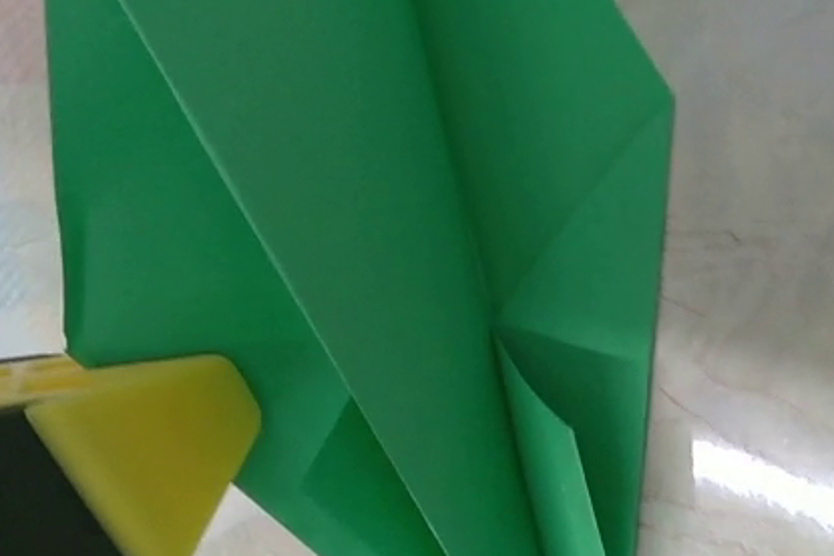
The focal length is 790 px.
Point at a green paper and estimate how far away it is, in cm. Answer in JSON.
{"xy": [364, 117], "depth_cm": 11.9}
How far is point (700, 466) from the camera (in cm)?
12.2
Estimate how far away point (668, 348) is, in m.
0.121
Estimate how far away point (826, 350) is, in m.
0.103
